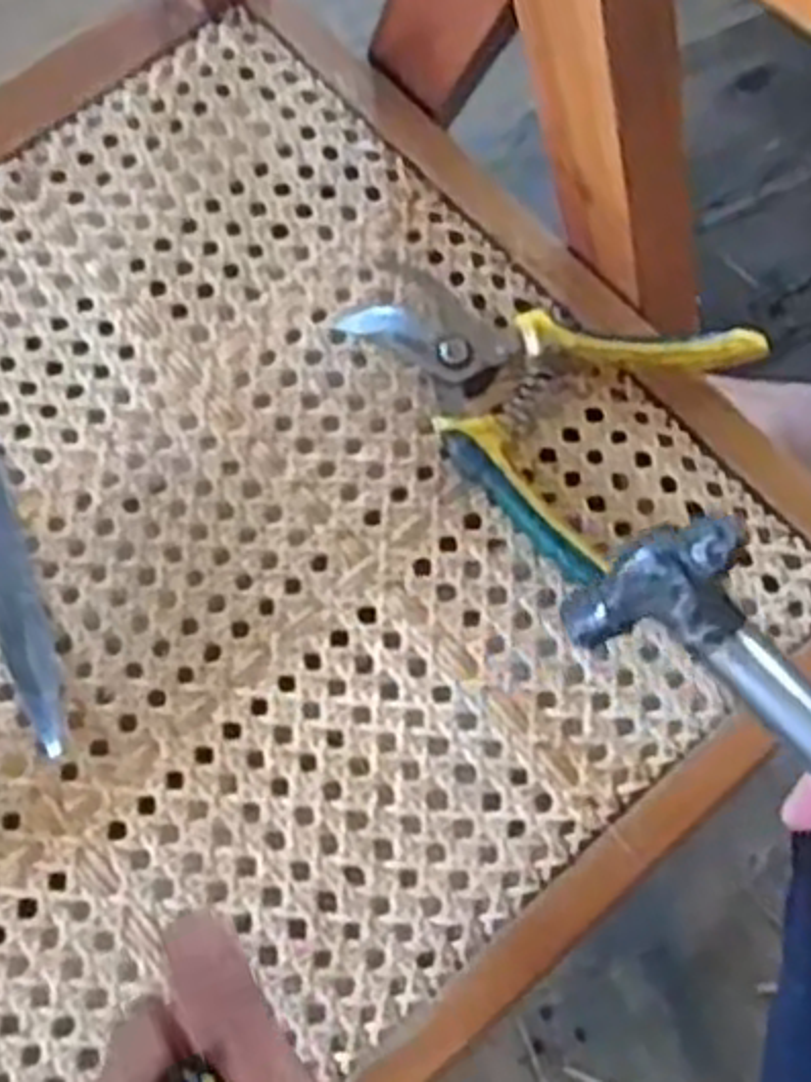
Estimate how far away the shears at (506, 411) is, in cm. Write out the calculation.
Opposite edges: (333, 327), (768, 351)
Actual size across the view ≈ 19.5 cm
Size in the image = √((768 - 333)² + (351 - 327)²) = 436 px
Focal length ≈ 1300 px
Distance from the camera = focal length × actual size / size in the image = 1300 × 19.5 / 436 = 58.1 cm
